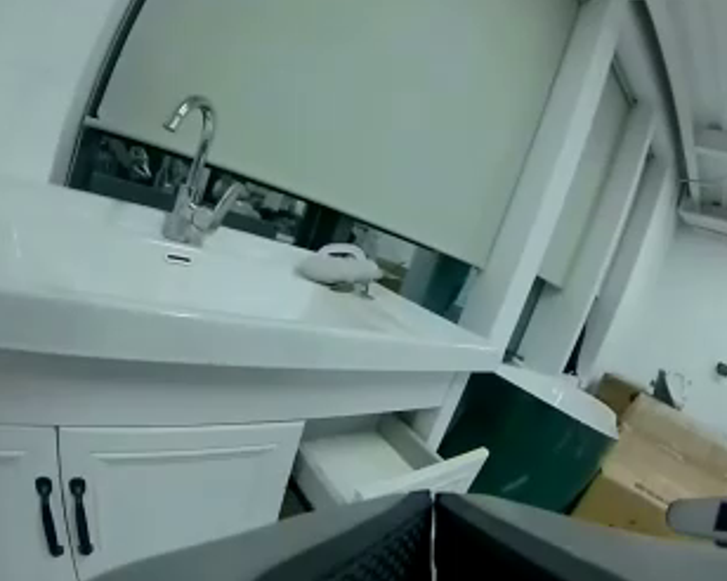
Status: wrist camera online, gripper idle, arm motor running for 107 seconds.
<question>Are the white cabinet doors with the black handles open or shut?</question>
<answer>The cabinet doors with the black handles are shut.</answer>
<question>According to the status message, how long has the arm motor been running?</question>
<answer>The arm motor has been running for 107 seconds.</answer>
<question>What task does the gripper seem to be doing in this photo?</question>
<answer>It isn't certain, but the gripper is probably opening or closing the drawer under the sink.</answer>
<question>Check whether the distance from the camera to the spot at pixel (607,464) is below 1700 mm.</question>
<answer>Yes</answer>
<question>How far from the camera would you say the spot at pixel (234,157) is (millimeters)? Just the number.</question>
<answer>941</answer>
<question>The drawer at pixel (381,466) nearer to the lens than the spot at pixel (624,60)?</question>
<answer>Yes</answer>
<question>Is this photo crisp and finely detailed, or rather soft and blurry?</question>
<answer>The photo is rather soft and blurry, with little fine detail.</answer>
